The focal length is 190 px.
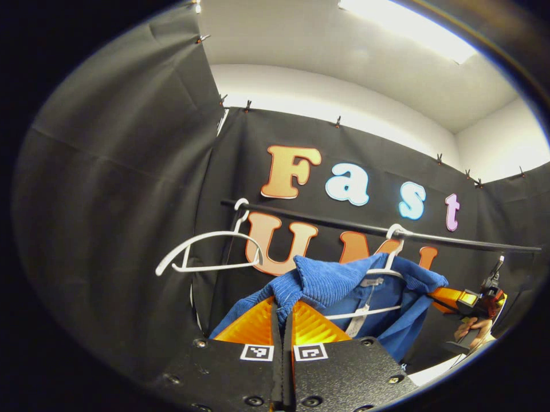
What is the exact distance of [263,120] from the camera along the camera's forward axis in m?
0.964

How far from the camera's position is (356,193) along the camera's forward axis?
2.645ft

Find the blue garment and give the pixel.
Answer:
(342,286)

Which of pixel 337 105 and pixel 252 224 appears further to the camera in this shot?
pixel 337 105

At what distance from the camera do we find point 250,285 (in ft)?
2.634

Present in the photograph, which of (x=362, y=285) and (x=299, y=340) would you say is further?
(x=362, y=285)

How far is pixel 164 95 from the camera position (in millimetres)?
438

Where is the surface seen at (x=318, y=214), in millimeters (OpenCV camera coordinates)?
(192, 45, 795)

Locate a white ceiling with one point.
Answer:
(318,45)

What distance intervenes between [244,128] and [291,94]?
20.07 inches

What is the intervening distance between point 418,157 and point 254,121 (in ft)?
3.374

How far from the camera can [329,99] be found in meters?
1.075

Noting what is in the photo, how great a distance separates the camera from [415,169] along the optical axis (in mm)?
808

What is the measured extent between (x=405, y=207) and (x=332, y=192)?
1.343ft

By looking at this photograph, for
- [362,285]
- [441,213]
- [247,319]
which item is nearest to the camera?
[247,319]

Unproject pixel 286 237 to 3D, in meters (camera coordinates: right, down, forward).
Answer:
(0.048, 0.158, 0.790)

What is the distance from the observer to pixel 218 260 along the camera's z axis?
84.7cm

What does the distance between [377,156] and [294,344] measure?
103.1 centimetres

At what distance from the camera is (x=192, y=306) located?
76.3cm

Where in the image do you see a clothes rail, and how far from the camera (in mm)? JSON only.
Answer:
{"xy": [433, 238], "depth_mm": 224}
